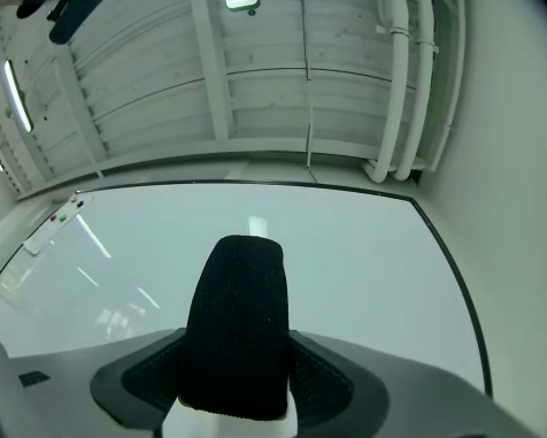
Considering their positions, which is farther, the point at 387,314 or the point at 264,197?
the point at 264,197

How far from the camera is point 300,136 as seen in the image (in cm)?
143.7

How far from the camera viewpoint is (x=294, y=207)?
34.5 centimetres

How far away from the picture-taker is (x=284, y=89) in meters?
1.23

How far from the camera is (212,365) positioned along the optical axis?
69mm

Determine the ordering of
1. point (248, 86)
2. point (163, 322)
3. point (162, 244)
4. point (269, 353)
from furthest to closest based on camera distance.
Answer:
point (248, 86)
point (162, 244)
point (163, 322)
point (269, 353)

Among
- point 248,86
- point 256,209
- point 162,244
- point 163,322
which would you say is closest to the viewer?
point 163,322

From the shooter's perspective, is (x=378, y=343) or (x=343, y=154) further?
(x=343, y=154)

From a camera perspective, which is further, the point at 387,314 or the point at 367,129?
the point at 367,129

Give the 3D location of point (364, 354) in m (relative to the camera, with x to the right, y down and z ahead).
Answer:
(0.048, 0.063, 0.067)

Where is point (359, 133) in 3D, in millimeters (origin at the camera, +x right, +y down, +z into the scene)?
(727, -712, 1380)

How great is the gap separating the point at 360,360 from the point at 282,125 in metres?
1.57

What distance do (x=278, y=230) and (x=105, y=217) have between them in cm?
43.0

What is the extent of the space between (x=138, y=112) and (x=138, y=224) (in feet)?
5.89

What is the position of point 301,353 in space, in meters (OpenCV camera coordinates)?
(0.018, 0.069, 0.076)

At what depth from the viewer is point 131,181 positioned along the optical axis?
1311 mm

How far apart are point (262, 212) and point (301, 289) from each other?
167mm

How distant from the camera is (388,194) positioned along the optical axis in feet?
1.35

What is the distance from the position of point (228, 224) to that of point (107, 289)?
8.95 inches

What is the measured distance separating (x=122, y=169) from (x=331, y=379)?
2.45 m

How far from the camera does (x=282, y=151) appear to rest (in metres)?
1.35

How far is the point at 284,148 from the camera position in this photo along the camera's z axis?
1.33 m

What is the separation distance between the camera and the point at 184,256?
0.23m
